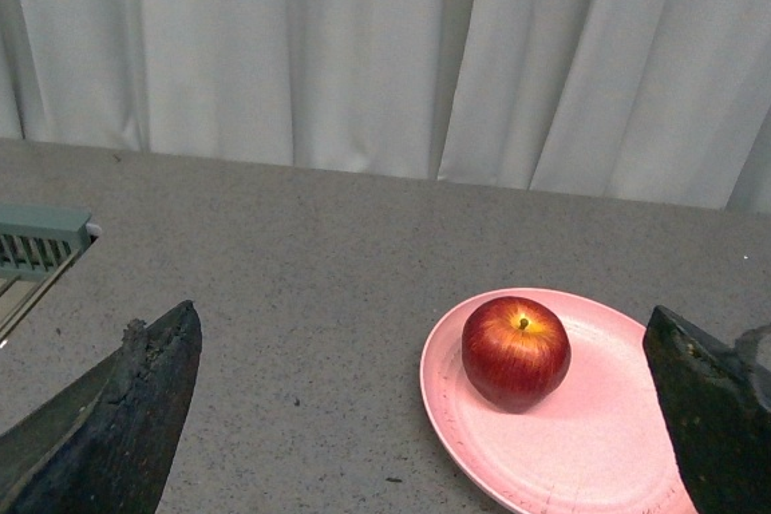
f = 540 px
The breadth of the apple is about 80 millimeters.
